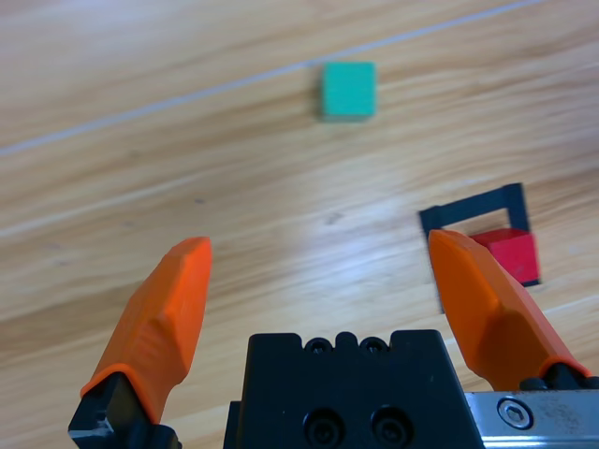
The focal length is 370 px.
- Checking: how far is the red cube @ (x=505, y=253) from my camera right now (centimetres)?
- around 30.5 centimeters
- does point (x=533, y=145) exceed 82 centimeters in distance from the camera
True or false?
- false
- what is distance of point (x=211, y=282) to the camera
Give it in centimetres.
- around 33.8 centimeters
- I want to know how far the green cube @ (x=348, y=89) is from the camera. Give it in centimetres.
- around 28.5 centimeters
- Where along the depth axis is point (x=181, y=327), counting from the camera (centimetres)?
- around 10.0 centimeters
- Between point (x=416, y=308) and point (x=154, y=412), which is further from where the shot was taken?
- point (x=416, y=308)
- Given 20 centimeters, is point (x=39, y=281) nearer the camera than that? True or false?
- false
